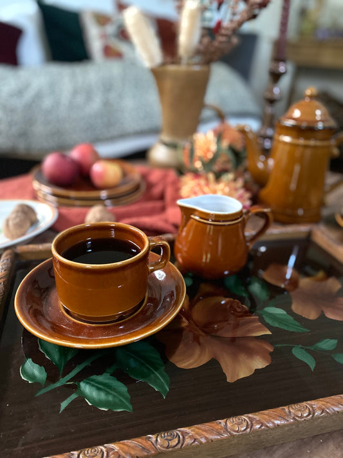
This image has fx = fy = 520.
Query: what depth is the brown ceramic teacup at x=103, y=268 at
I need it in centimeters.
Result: 47.6 centimeters
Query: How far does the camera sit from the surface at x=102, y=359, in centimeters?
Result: 49.7 centimeters
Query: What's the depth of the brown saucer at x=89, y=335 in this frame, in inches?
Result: 19.3 inches
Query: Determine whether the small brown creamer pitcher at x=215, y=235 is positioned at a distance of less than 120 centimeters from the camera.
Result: yes
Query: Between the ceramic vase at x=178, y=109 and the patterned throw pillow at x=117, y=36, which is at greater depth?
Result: the patterned throw pillow
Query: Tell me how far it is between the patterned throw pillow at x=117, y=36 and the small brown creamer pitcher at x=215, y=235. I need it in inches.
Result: 62.5 inches
